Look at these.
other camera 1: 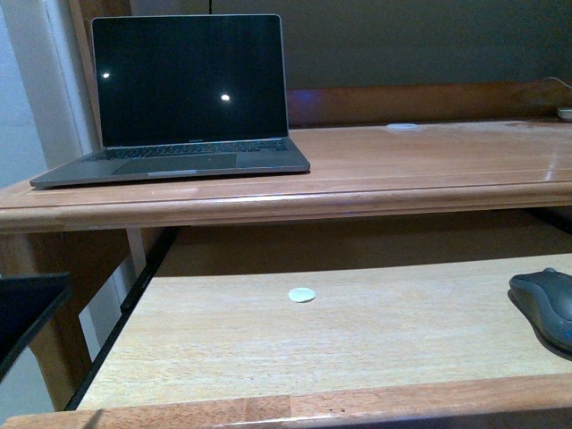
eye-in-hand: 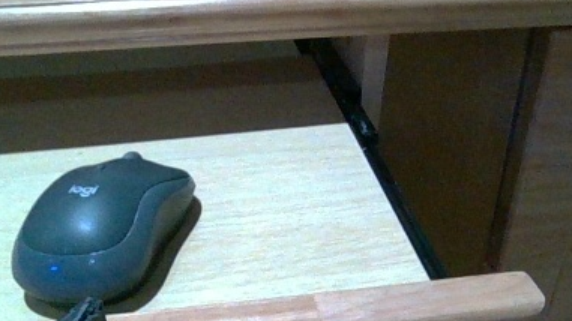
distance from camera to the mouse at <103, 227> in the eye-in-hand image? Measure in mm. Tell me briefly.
Approximately 217 millimeters.
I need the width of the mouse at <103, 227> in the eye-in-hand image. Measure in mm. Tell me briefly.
About 52 millimeters across.
